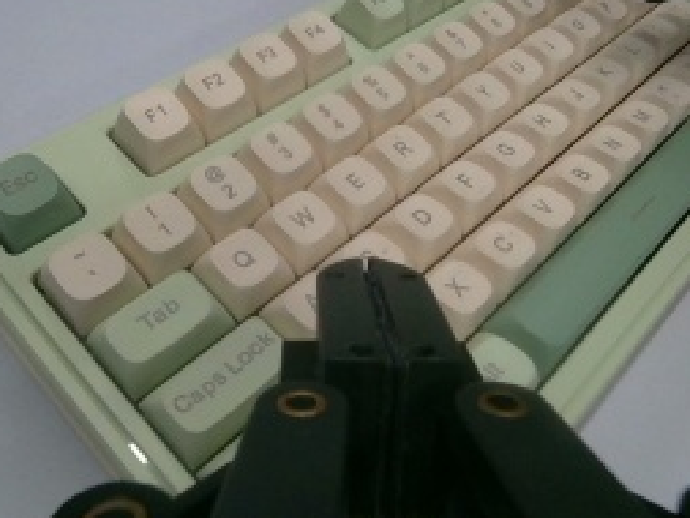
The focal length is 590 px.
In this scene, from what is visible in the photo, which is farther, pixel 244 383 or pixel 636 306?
pixel 636 306

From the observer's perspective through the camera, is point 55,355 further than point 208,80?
No

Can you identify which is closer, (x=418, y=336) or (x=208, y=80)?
(x=418, y=336)

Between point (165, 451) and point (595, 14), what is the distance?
0.669 ft

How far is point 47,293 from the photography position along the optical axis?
5.00 inches

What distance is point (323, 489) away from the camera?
55mm

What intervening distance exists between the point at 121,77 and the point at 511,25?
0.137 m

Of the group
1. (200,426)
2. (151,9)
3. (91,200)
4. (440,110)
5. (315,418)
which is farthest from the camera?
(151,9)

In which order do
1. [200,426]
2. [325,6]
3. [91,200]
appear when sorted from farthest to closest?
[325,6] → [91,200] → [200,426]

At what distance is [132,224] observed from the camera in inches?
5.17

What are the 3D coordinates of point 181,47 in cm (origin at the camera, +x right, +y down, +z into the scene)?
(-6.3, -8.1, 22.6)

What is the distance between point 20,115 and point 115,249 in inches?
3.98

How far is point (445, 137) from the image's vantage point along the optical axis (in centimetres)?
17.0

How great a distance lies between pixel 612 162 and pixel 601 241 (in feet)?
0.099

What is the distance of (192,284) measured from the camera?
0.129 m

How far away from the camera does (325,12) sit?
19.5 cm

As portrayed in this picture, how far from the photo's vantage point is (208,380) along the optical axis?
0.119 m

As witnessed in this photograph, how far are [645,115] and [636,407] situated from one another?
9.0 cm

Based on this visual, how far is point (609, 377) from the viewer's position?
143mm

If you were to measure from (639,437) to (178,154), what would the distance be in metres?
0.141

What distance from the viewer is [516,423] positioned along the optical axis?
6.5 centimetres

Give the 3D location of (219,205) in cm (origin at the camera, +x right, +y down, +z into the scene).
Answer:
(-3.0, -1.3, 14.0)

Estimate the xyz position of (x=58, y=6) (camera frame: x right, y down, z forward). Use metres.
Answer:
(-0.115, -0.101, 0.231)
